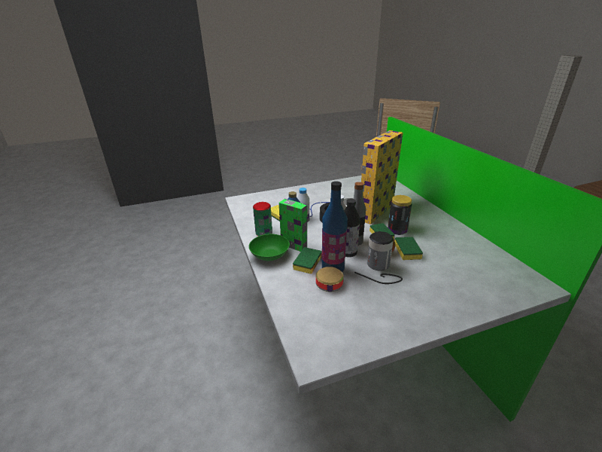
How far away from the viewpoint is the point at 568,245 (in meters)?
0.987

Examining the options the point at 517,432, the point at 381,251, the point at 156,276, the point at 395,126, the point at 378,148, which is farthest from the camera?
the point at 156,276

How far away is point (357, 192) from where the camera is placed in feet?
3.779

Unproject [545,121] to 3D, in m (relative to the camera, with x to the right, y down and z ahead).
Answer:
(1.480, -0.632, 2.075)

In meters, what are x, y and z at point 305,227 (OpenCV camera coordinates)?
(0.017, 0.007, 1.184)

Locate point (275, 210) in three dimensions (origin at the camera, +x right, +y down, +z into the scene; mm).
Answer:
(-108, -64, 1429)

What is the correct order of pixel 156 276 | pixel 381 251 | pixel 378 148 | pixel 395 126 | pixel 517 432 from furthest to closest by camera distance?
pixel 156 276, pixel 395 126, pixel 517 432, pixel 378 148, pixel 381 251

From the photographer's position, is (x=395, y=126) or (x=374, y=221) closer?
(x=374, y=221)

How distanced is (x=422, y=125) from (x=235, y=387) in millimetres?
2097

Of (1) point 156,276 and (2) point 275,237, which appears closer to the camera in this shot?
(2) point 275,237

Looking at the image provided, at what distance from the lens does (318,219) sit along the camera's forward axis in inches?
55.52

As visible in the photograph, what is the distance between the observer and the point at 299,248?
3.961 feet

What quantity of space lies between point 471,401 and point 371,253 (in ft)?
2.756

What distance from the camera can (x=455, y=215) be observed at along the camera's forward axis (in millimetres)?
1393

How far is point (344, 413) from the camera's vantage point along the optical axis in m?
1.364

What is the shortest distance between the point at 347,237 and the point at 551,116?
1747 mm

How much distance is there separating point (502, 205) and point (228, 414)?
1294 mm

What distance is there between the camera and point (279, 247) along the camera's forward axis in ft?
4.007

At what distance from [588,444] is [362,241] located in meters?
1.108

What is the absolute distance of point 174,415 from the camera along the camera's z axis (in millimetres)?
1368

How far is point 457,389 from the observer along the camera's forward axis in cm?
144.2

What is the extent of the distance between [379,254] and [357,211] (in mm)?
176
